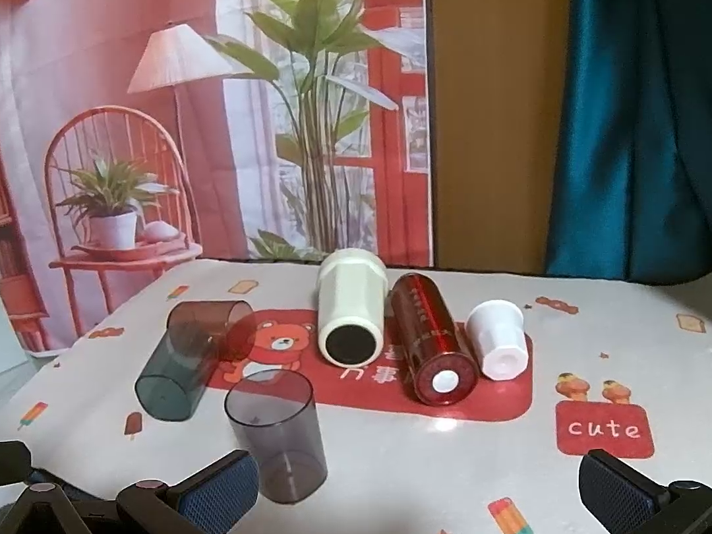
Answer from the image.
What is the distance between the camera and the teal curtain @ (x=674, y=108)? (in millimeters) about 494 millimeters
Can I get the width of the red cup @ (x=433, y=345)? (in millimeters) about 57 millimeters
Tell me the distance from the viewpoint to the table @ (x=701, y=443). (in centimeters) about 41.3 centimeters
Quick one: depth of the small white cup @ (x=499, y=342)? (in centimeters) about 49.1 centimeters
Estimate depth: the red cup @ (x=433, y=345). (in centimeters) about 47.0 centimeters
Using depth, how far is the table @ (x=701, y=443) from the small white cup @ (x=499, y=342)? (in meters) about 0.229 meters
